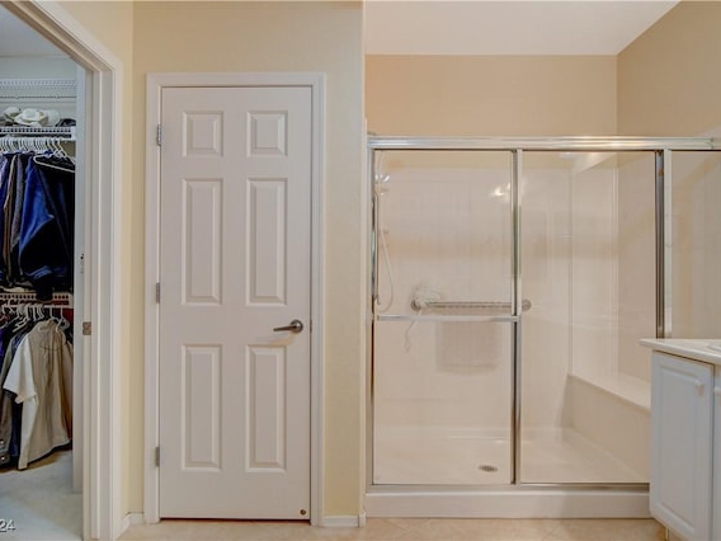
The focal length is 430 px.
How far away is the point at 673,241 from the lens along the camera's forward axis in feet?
7.37

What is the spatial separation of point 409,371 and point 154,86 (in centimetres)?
219

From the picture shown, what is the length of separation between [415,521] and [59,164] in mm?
2760

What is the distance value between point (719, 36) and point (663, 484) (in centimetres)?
216

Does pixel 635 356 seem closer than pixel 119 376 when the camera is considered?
No

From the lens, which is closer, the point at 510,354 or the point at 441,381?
the point at 510,354

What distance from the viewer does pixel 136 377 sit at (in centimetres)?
202

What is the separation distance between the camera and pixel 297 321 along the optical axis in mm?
2035

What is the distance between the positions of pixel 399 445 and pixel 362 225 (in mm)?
1408

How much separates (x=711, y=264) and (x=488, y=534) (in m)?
1.73

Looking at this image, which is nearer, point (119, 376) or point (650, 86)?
point (119, 376)

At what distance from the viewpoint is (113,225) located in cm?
187

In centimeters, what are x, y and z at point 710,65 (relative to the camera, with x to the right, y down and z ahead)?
(179, -105, 225)

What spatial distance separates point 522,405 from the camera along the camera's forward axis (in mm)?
2596

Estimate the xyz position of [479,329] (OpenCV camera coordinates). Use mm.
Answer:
(750, 374, 2742)

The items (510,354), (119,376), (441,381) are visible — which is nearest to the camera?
(119,376)

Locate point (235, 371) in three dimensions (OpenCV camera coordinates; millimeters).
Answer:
(-599, 482, 2035)

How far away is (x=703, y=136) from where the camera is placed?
89.1 inches

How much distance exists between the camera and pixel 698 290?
2.25 meters

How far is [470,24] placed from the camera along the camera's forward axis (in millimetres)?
2660

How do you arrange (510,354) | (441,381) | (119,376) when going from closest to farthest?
(119,376) → (510,354) → (441,381)

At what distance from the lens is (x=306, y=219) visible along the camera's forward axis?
6.70 ft

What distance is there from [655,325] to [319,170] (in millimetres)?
1979
